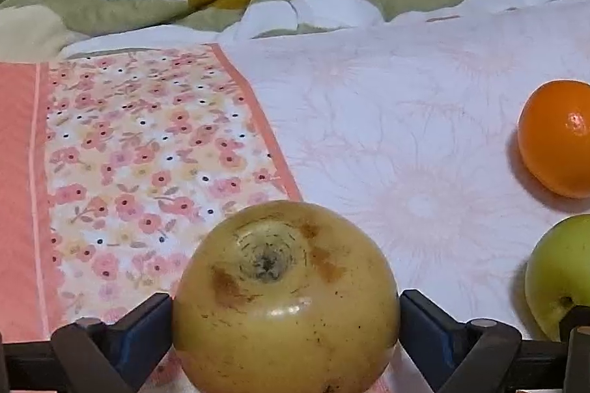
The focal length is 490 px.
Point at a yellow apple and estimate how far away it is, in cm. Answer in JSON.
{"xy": [286, 317], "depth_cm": 11.6}
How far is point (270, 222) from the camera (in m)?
0.134
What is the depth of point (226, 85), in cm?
25.1
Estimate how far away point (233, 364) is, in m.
0.118
